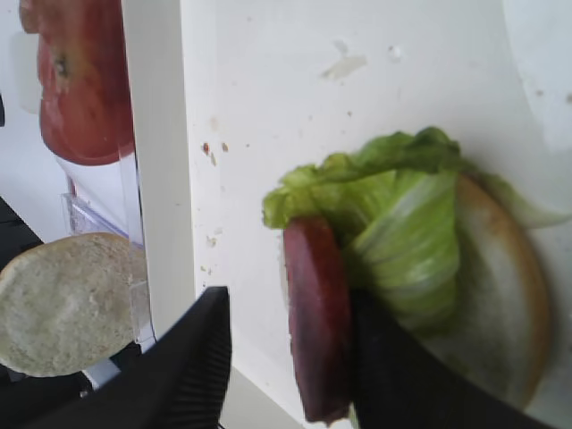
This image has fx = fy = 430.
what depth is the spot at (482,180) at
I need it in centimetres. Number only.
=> 11.6
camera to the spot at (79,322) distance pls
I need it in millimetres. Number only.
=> 264
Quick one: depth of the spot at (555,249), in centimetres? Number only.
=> 10.9
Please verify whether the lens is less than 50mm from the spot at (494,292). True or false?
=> False
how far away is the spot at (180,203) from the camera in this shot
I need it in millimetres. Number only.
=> 233
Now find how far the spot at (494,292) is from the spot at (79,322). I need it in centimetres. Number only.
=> 24.0
